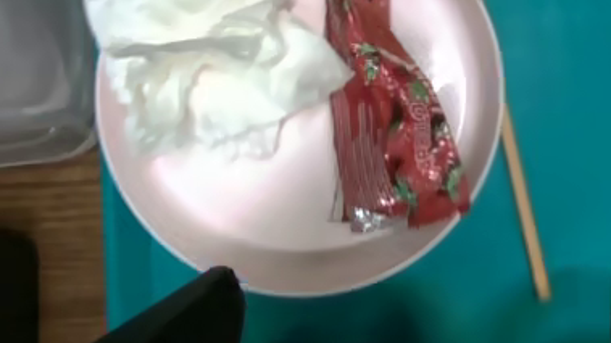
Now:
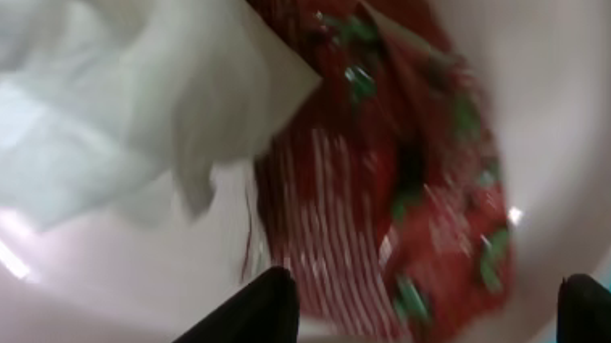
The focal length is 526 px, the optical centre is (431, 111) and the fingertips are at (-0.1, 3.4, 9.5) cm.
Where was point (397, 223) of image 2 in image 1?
[391, 140]
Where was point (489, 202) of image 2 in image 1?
[446, 148]
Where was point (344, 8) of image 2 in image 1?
[362, 40]
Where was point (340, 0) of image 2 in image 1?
[360, 37]
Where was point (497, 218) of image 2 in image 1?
[453, 159]
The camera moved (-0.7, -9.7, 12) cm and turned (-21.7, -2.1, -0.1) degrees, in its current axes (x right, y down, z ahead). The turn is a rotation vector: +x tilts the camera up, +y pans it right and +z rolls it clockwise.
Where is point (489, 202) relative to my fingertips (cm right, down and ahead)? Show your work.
In image 1: (446, 148)
Lens distortion: small
With the camera's turn undone = (446, 148) rotated by (21.7, 2.1, 0.1) degrees = (467, -57)
Disparity in y = -57 - 202 = -259 px
Pixels from centre = -57 - 111 = -168 px
Depth = (focal length * move down - pixels from centre * move ahead) / disparity = (526 * (-9.7) - (-168) * 12) / (-259) = (-5102.2 - (-2016)) / (-259) = -3086.2 / (-259) = 11.9 cm
Right of the camera = (x - centre x) * depth / focal length = (489 - 431) * 11.9 / 526 = 1.3 cm
Down from the camera = (y - centre y) * depth / focal length = (202 - 111) * 11.9 / 526 = 2.1 cm
From the fingertips = (right, down, depth) - fingertips = (1.3, 2.1, 11.9) - (-0.1, 3.4, 9.5) = (1.4, -1.3, 2.4) cm
Between the fingers? no
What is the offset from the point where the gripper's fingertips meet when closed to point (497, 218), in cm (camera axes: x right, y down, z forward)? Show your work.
In image 1: (453, 159)
Lens distortion: small
With the camera's turn undone = (453, 159) rotated by (21.7, 2.1, 0.1) degrees = (474, -45)
Disparity in y = -45 - 218 = -263 px
Pixels from centre = -45 - 111 = -156 px
Depth = (focal length * move down - pixels from centre * move ahead) / disparity = (526 * (-9.7) - (-156) * 12) / (-263) = (-5102.2 - (-1872)) / (-263) = -3230.2 / (-263) = 12.3 cm
Right of the camera = (x - centre x) * depth / focal length = (497 - 431) * 12.3 / 526 = 1.5 cm
Down from the camera = (y - centre y) * depth / focal length = (218 - 111) * 12.3 / 526 = 2.5 cm
From the fingertips = (right, down, depth) - fingertips = (1.5, 2.5, 12.3) - (-0.1, 3.4, 9.5) = (1.6, -0.9, 2.8) cm
Between the fingers? no
